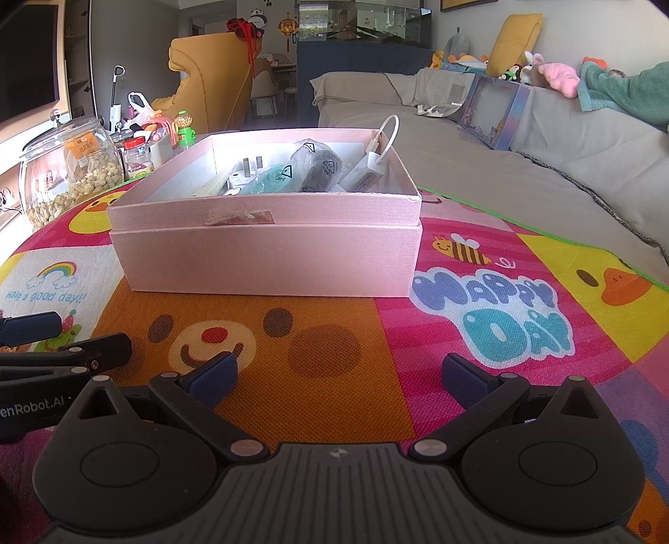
1. how far between the spot at (x=432, y=247) and the spot at (x=298, y=32)
Report lengths in millimetres.
2285 mm
2. Which of the play mat at (x=335, y=335) or the spot at (x=194, y=178) is the shorter distance from the camera? It may not be in the frame, in which case answer 'skip'.
the play mat at (x=335, y=335)
3. Is the spot at (x=157, y=104) located more distant from the camera compared to the spot at (x=438, y=516)? (yes/no)
yes
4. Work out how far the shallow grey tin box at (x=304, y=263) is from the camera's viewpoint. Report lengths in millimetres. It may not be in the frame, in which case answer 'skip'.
skip
